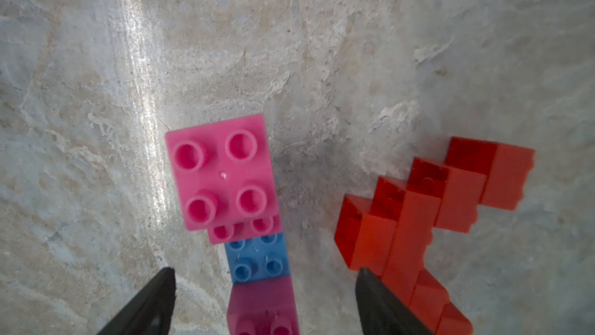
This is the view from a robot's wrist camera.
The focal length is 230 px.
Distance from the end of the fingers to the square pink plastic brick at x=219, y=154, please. About 2.2 in straight-line.
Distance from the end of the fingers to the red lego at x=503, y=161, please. About 5.2 in straight-line.
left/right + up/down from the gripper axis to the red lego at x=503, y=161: It's 4.8 in right and 1.2 in up in the gripper's frame.
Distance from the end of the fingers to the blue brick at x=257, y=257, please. About 1.0 in straight-line.
